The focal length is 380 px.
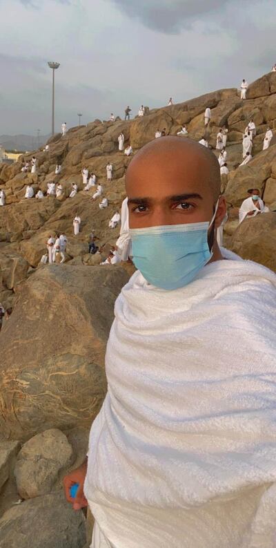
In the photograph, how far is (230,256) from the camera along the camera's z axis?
1422mm

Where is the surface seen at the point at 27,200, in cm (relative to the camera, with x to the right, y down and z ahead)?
(-789, -521, 2706)

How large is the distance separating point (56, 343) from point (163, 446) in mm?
2038

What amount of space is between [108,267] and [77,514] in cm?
219

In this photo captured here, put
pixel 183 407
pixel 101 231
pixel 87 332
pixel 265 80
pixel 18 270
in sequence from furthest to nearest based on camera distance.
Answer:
pixel 265 80 > pixel 101 231 > pixel 18 270 > pixel 87 332 > pixel 183 407

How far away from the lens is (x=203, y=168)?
3.76 ft

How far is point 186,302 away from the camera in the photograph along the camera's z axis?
1123 mm

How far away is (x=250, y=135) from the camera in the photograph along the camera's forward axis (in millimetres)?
22078

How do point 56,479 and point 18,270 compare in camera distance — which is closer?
point 56,479

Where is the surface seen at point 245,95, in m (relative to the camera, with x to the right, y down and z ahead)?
(7.99, -13.31, 28.28)

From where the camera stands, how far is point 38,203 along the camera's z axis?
26.3 m

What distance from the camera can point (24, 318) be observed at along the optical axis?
10.2ft

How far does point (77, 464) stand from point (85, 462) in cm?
123

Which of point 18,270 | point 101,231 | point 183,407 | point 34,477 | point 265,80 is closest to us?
point 183,407

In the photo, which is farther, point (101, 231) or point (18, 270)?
point (101, 231)

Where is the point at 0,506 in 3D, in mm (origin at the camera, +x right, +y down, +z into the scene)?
(-870, 1469, 2400)

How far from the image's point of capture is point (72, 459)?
258cm

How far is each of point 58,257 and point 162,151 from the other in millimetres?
18201

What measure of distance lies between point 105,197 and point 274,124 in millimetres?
11836

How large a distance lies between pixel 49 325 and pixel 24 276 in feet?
47.0

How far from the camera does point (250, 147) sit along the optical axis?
2225 cm

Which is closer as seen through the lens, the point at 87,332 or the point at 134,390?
the point at 134,390

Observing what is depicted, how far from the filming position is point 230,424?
3.03 ft
